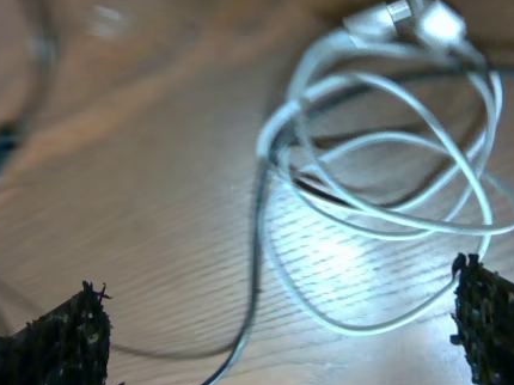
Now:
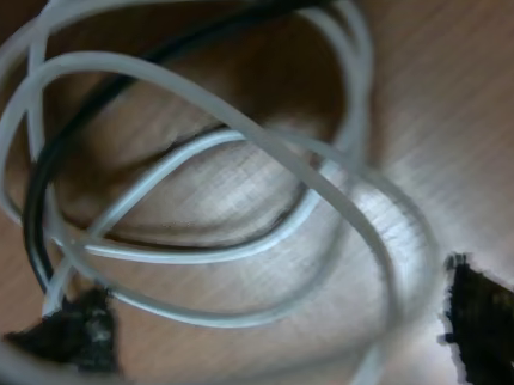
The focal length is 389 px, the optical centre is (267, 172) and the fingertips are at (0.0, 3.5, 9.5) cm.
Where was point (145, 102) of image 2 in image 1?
[352, 105]
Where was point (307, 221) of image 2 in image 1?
[428, 198]
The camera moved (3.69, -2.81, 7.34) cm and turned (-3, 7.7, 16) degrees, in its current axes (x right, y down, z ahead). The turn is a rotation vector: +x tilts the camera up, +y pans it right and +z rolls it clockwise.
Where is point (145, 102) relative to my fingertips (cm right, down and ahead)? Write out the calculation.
Same point in image 1: (352, 105)
Lens distortion: small
Without the rotation = (352, 105) rotated by (3, -7.7, -16) degrees = (275, 72)
Shift in x = 275 − 145 = 130 px
Pixels from centre = 275 − 267 = 8 px
Depth = (focal length × move right − pixels from centre × move ahead) / shift = (389 × 3.69 − 8 × 7.34) / 130 = (1435.41 − 58.72) / 130 = 1376.69 / 130 = 10.6 cm
Right of the camera = (x − centre x) × depth / focal length = (145 − 267) × 10.6 / 389 = -3.3 cm
Down from the camera = (y − centre y) × depth / focal length = (102 − 172) × 10.6 / 389 = -1.9 cm
From the fingertips = (right, down, depth) − fingertips = (-3.3, -1.9, 10.6) − (0.0, 3.5, 9.5) = (-3.3, -5.4, 1.1) cm
Between the fingers? no
